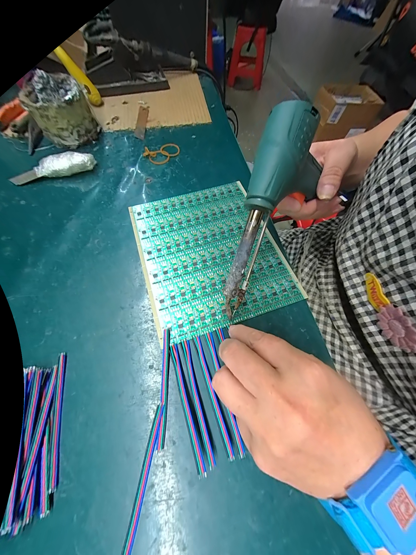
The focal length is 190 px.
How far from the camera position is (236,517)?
139mm

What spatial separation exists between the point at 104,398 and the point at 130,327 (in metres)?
0.063

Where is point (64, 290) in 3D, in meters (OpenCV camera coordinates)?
(-0.159, 0.015, 0.213)

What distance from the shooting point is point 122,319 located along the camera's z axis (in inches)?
7.93

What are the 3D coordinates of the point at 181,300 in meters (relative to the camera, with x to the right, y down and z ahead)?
(-0.029, 0.025, 0.210)

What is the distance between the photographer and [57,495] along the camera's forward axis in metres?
0.144

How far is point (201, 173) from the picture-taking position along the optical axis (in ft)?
0.986

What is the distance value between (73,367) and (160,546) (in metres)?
0.148

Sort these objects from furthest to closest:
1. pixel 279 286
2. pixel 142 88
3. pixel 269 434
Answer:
1. pixel 142 88
2. pixel 279 286
3. pixel 269 434

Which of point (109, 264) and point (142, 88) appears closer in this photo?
point (109, 264)

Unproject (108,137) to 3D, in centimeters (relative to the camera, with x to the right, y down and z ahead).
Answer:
(-17.0, -24.1, 32.9)

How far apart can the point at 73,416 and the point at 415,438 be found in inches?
14.14

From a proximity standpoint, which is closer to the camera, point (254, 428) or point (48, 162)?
point (254, 428)

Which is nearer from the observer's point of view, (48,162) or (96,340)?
(96,340)

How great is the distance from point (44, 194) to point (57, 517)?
344mm

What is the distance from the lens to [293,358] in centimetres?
12.1

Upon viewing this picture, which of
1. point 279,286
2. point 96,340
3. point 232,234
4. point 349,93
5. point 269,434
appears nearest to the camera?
point 269,434

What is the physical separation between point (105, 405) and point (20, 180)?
1.084 ft

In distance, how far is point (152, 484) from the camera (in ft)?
0.483

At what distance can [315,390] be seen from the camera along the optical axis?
0.105 meters

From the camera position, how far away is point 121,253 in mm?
237

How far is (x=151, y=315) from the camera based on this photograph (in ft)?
0.667

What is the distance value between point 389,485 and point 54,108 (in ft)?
1.609
